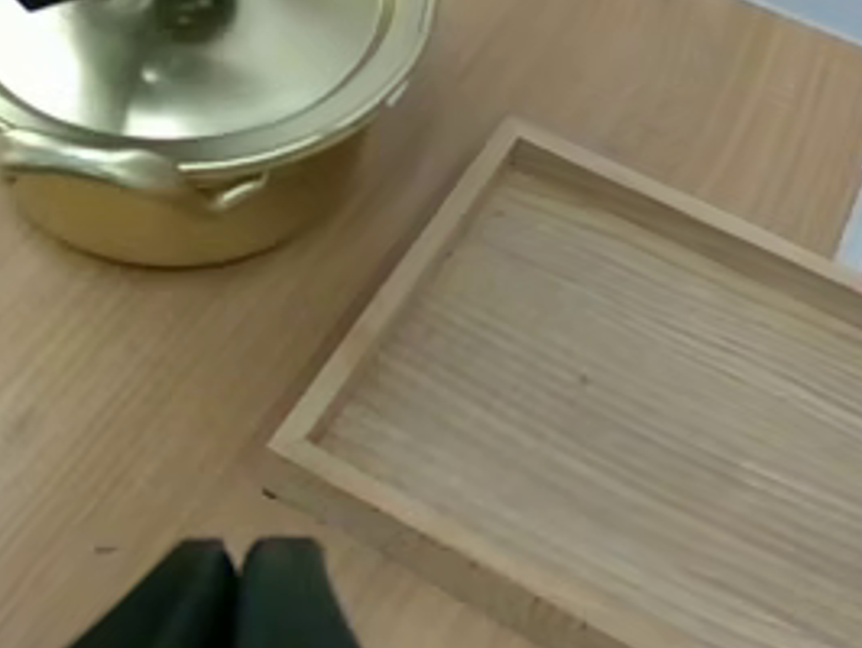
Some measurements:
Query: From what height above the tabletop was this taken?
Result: approximately 332 millimetres
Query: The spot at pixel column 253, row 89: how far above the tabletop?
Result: approximately 70 millimetres
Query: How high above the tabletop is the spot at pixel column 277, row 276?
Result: approximately 0 millimetres
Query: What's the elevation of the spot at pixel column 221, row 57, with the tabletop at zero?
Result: approximately 72 millimetres
